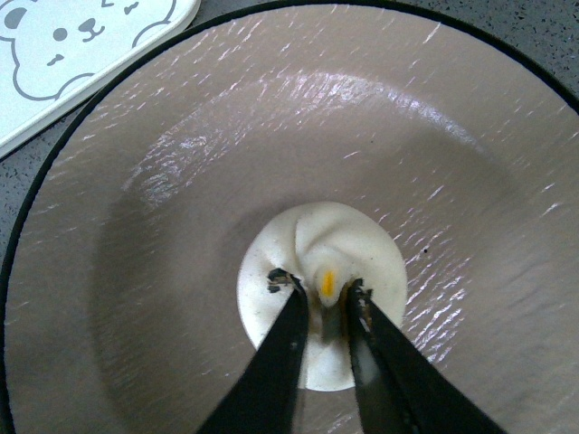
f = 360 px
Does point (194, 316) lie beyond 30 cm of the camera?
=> no
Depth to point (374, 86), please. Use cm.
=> approx. 14.8 cm
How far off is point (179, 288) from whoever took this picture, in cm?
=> approx. 14.6 cm
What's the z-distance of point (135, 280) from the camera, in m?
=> approx. 0.143 m
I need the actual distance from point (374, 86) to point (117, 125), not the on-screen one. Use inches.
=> approx. 4.2 in
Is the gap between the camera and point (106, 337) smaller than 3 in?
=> no
